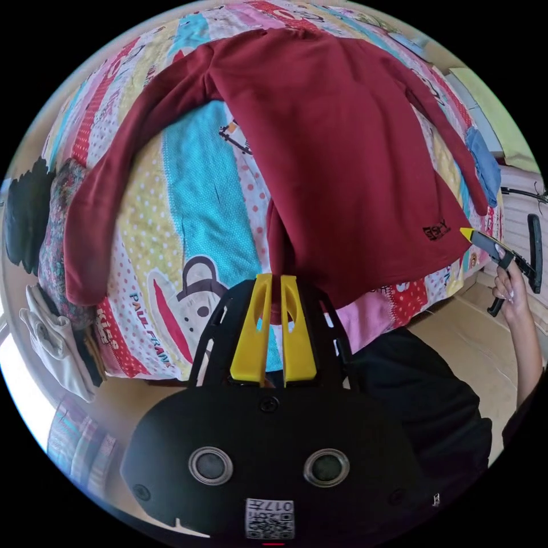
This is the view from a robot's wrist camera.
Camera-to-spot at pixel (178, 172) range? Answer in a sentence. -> The distance between the lens and the spot at pixel (178, 172) is 17.2 cm.
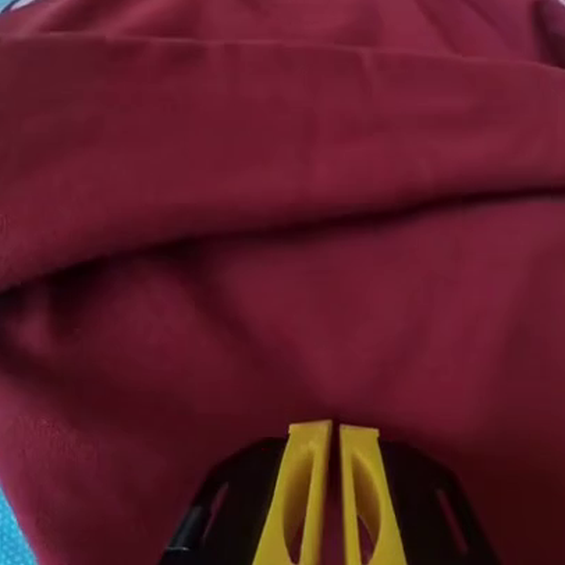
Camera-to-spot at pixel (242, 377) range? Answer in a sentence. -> The distance between the lens and the spot at pixel (242, 377) is 14.0 cm.
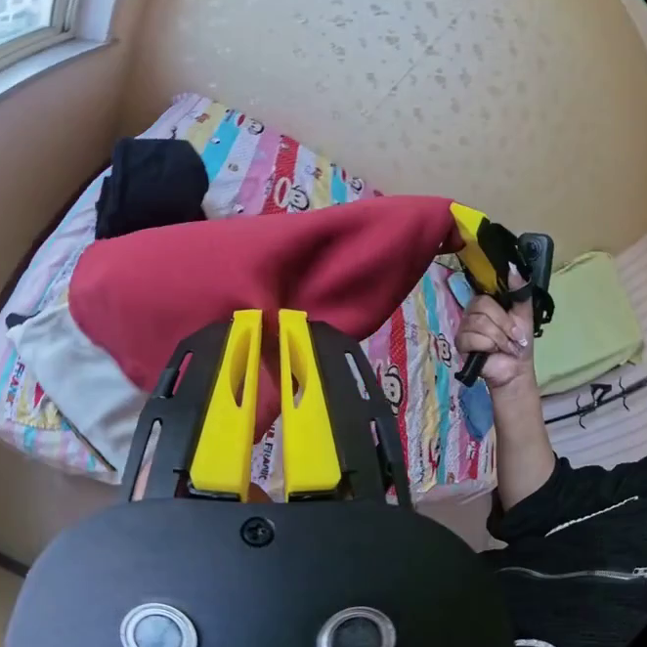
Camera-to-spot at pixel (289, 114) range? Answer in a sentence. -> The distance between the lens and the spot at pixel (289, 114) is 117.6 cm.
